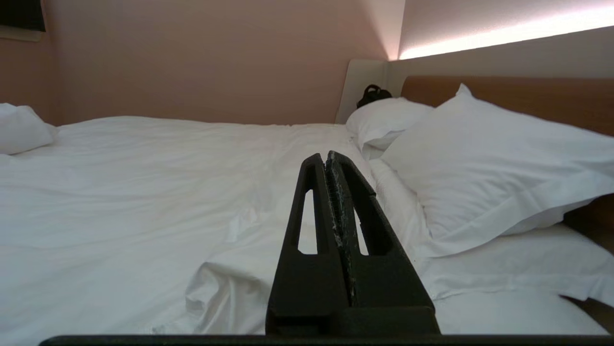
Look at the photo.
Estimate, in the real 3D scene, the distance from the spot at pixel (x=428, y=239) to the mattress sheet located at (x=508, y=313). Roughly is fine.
19cm.
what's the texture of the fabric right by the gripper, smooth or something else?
Wrinkled and bunched up
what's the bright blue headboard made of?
It's brown, looks like wood
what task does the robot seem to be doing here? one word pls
Bedmaking
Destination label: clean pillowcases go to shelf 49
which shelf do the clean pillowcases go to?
The clean pillowcases go to shelf 49.
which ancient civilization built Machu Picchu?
Machu Picchu was built by the Inca.
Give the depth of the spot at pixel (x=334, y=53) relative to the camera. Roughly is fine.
246cm.
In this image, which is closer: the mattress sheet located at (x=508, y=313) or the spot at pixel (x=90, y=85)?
The mattress sheet located at (x=508, y=313).
